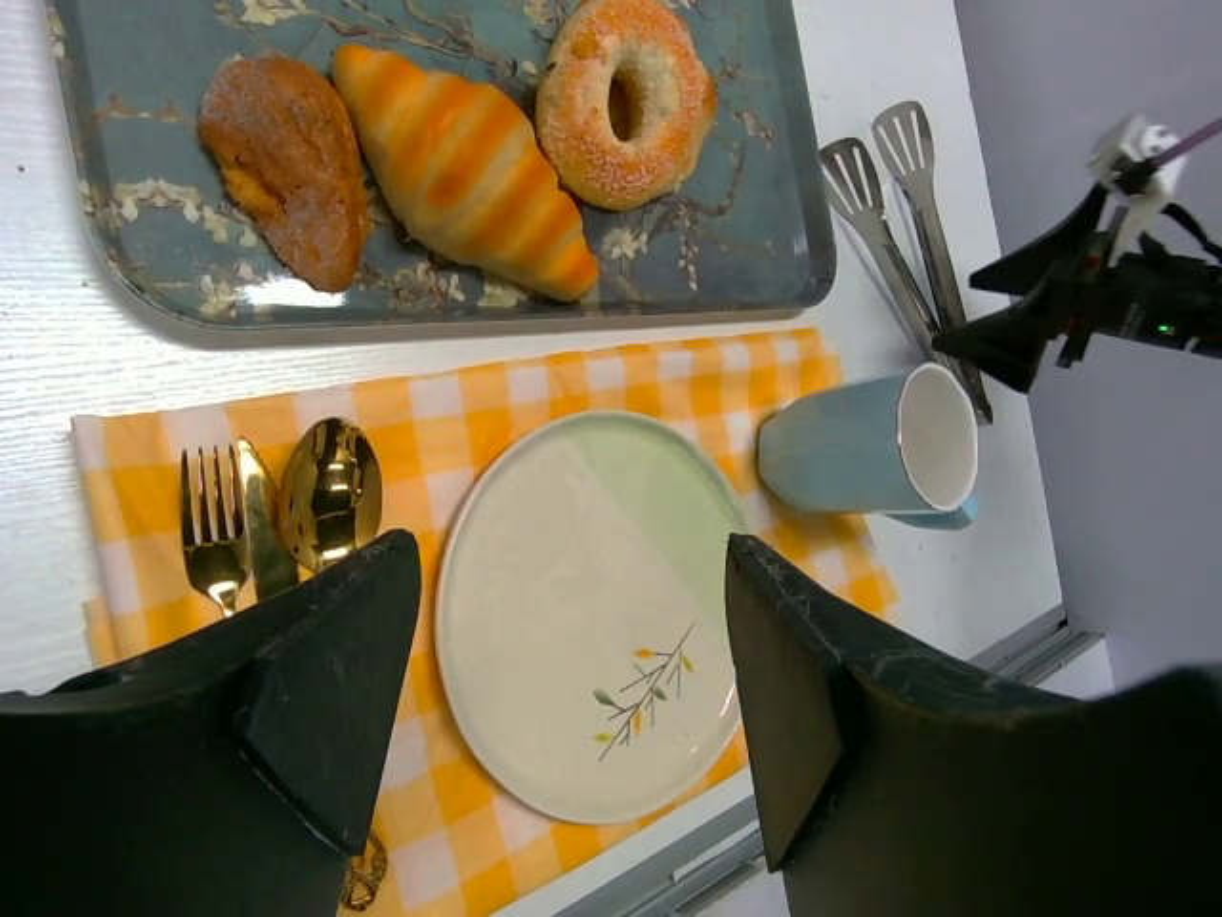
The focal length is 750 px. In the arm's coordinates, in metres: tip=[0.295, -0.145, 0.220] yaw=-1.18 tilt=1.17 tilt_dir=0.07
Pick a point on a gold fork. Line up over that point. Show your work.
Gold fork: pixel (218, 568)
Going straight down, the gripper lands at: (293, 573)
Offset right in the image ≈ -0.029 m
Offset up in the image ≈ 0.001 m
Image right, in the arm's axes = (cos(yaw), sin(yaw)) = (cos(-1.18), sin(-1.18)) = (0.381, -0.925)
Image up, in the arm's axes = (-sin(yaw), cos(yaw)) = (0.925, 0.381)
Move = offset right * image right + offset up * image up = -0.029 * (0.381, -0.925) + 0.001 * (0.925, 0.381) = (-0.010, 0.027) m
Target = tip + move = (0.295, -0.145) + (-0.010, 0.027) = (0.285, -0.118) m
Length of the move = sqrt((-0.010)^2 + 0.027^2) = 0.029 m
Lined up before the move (within 0.02 m)? 0.029 >= 0.02, so no
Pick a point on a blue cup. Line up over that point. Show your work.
Blue cup: pixel (881, 444)
Going straight down, the gripper lands at: (293, 573)
Offset right in the image ≈ 0.270 m
Offset up in the image ≈ 0.073 m
Image right, in the arm's axes = (cos(yaw), sin(yaw)) = (cos(-1.18), sin(-1.18)) = (0.381, -0.925)
Image up, in the arm's axes = (-sin(yaw), cos(yaw)) = (0.925, 0.381)
Move = offset right * image right + offset up * image up = 0.270 * (0.381, -0.925) + 0.073 * (0.925, 0.381) = (0.170, -0.222) m
Target = tip + move = (0.295, -0.145) + (0.170, -0.222) = (0.465, -0.367) m
Length of the move = sqrt(0.170^2 + (-0.222)^2) = 0.280 m
Lined up before the move (within 0.02 m)? 0.280 >= 0.02, so no
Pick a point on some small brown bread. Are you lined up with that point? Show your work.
Small brown bread: pixel (277, 134)
Going straight down, the gripper lands at: (293, 573)
Offset right in the image ≈ -0.026 m
Offset up in the image ≈ 0.175 m
Image right, in the arm's axes = (cos(yaw), sin(yaw)) = (cos(-1.18), sin(-1.18)) = (0.381, -0.925)
Image up, in the arm's axes = (-sin(yaw), cos(yaw)) = (0.925, 0.381)
Move = offset right * image right + offset up * image up = -0.026 * (0.381, -0.925) + 0.175 * (0.925, 0.381) = (0.152, 0.091) m
Target = tip + move = (0.295, -0.145) + (0.152, 0.091) = (0.447, -0.054) m
Length of the move = sqrt(0.152^2 + 0.091^2) = 0.177 m
Lined up (within 0.02 m)? 0.177 >= 0.02, so no
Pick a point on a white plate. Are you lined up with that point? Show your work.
White plate: pixel (583, 572)
Going straight down, the gripper lands at: (293, 573)
Offset right in the image ≈ 0.145 m
Offset up in the image ≈ 0.004 m
Image right, in the arm's axes = (cos(yaw), sin(yaw)) = (cos(-1.18), sin(-1.18)) = (0.381, -0.925)
Image up, in the arm's axes = (-sin(yaw), cos(yaw)) = (0.925, 0.381)
Move = offset right * image right + offset up * image up = 0.145 * (0.381, -0.925) + 0.004 * (0.925, 0.381) = (0.059, -0.133) m
Target = tip + move = (0.295, -0.145) + (0.059, -0.133) = (0.354, -0.278) m
Length of the move = sqrt(0.059^2 + (-0.133)^2) = 0.145 m
Lined up (within 0.02 m)? 0.145 >= 0.02, so no
